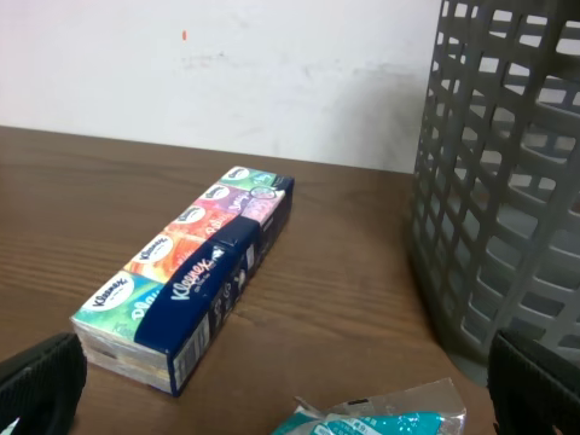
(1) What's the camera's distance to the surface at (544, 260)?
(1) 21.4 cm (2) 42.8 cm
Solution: 1
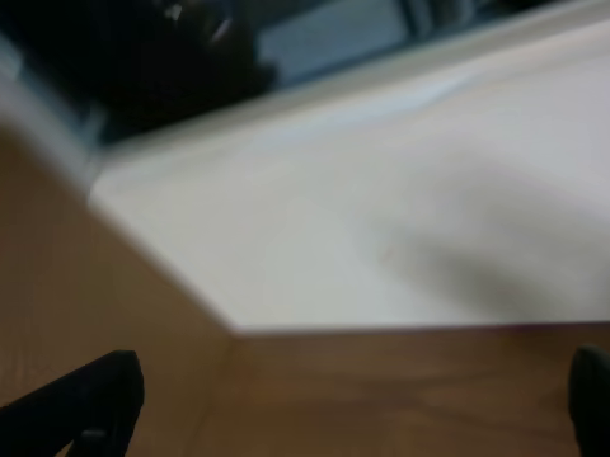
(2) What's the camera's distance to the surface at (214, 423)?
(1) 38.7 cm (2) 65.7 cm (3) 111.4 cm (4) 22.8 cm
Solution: 2
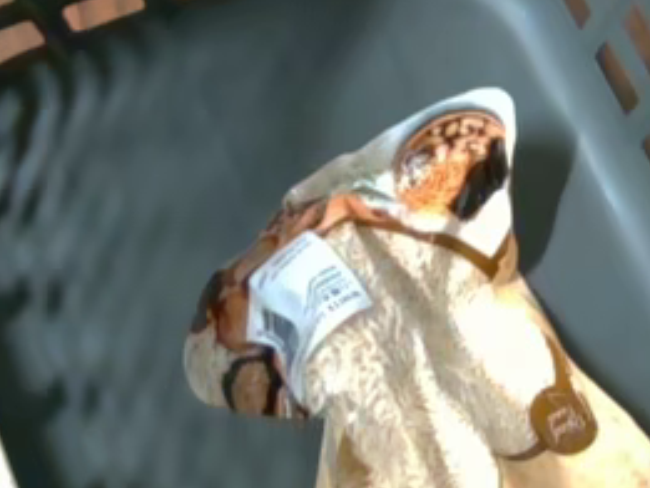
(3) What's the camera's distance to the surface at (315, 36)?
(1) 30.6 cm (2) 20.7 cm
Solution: 1
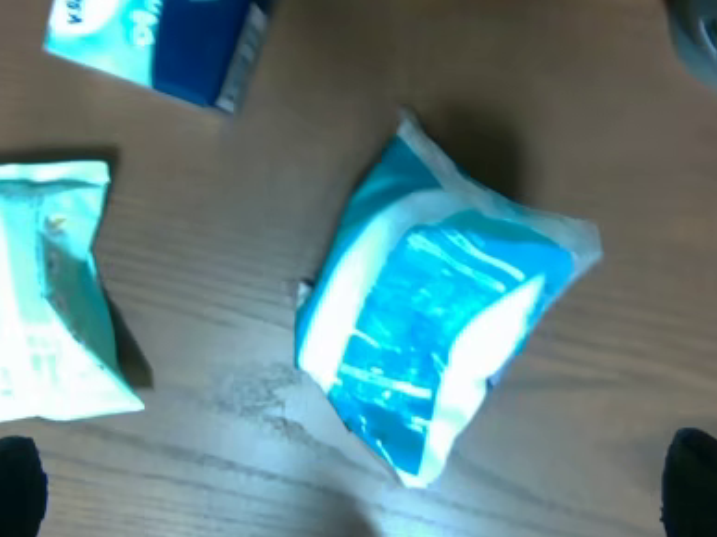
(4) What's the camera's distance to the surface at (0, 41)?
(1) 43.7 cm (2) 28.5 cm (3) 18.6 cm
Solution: 2
